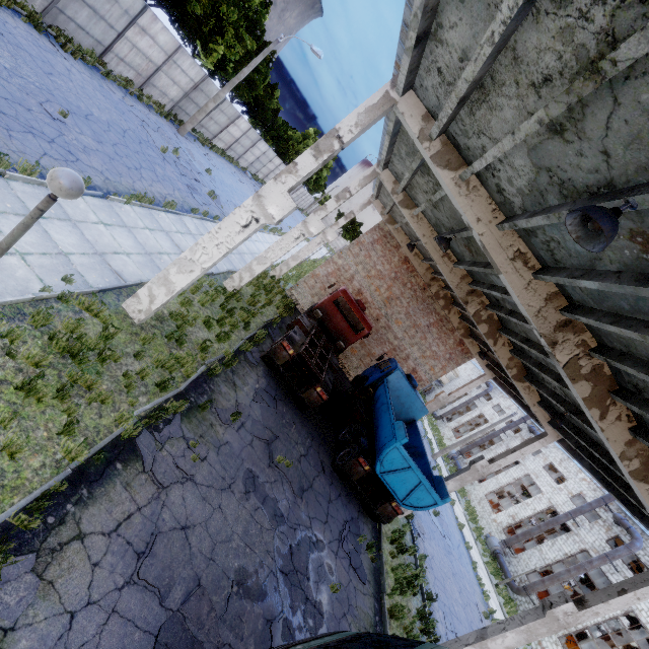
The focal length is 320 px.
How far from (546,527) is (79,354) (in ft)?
117

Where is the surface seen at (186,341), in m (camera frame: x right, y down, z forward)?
(-3.75, 0.45, 8.78)

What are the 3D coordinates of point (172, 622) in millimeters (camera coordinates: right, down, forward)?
(-2316, 4547, 4957)

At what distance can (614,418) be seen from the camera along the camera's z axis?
285 inches

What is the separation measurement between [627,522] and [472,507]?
12189mm

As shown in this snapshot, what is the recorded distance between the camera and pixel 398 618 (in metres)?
10.1

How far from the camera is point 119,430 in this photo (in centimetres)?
587

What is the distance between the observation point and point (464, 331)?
20.0 m

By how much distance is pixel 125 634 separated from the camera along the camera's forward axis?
14.5ft

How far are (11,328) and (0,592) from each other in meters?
3.56

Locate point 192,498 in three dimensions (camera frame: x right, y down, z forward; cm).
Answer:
(-265, 349, 650)

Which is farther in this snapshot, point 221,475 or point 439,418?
point 439,418

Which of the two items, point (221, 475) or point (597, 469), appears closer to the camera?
point (221, 475)

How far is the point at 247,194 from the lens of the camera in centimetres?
3005

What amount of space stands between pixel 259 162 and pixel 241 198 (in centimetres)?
1370

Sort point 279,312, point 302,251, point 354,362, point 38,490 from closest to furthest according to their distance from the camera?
point 38,490
point 279,312
point 302,251
point 354,362

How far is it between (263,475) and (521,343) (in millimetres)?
9306

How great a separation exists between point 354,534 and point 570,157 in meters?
11.6

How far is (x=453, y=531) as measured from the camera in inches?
884

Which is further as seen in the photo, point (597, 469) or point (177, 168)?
point (177, 168)

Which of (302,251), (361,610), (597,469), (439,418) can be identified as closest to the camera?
(361,610)

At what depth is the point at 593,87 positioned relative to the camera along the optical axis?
2848mm

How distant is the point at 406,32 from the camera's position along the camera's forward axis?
5.29m
